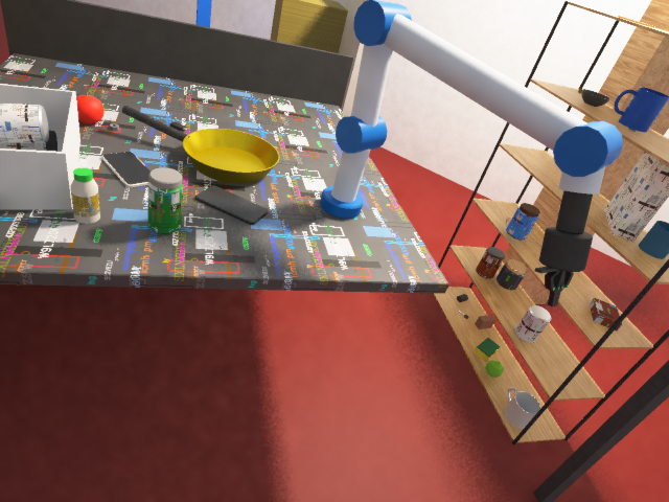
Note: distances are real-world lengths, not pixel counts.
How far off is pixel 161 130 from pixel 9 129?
1.102 feet

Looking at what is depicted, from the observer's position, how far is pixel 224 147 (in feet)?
4.002

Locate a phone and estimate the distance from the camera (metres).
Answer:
(128, 168), 1.014 metres

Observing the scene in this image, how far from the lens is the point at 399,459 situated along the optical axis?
1.324 meters

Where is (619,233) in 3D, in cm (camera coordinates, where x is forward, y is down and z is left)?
(121.9, -4.7, -77.4)

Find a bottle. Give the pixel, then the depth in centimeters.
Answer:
[85, 197], 81.2 centimeters

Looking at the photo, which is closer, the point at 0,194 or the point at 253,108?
the point at 0,194

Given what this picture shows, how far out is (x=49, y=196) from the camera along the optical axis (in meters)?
0.835

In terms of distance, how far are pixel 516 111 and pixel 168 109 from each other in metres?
1.014

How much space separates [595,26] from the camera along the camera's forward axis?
2.340 m

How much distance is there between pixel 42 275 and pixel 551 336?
1.517 metres

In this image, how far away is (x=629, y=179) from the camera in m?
1.261

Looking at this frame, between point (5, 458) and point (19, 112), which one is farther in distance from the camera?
point (5, 458)

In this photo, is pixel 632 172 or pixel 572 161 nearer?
pixel 572 161

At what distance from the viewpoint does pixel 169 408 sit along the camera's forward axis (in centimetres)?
128.0

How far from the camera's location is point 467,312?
76.81 inches

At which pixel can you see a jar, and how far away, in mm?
[164, 200], 825 mm

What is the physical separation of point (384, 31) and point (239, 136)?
532 mm

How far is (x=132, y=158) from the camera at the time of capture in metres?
1.055

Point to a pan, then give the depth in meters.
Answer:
[221,151], 1.201 meters

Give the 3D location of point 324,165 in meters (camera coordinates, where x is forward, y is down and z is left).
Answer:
(1.291, -0.245, 0.029)
